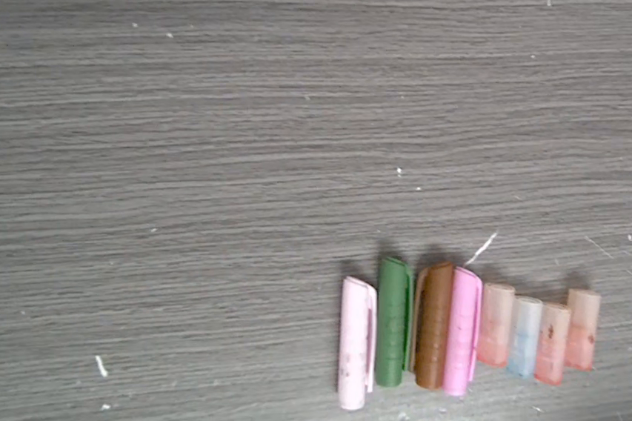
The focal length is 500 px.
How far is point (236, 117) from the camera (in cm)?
23.4
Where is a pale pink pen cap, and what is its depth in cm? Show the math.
Position in the image: (359, 295)
Opposite edges: (354, 410), (360, 280)
Span in pixels = √((360 − 354)² + (410 − 280)²) = 130 px
Real span ≈ 5.9 cm
Depth = focal length × real span / span in pixels = 500 × 5.9 / 130 = 22.7 cm
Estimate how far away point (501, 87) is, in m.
0.253
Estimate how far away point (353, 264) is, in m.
0.246
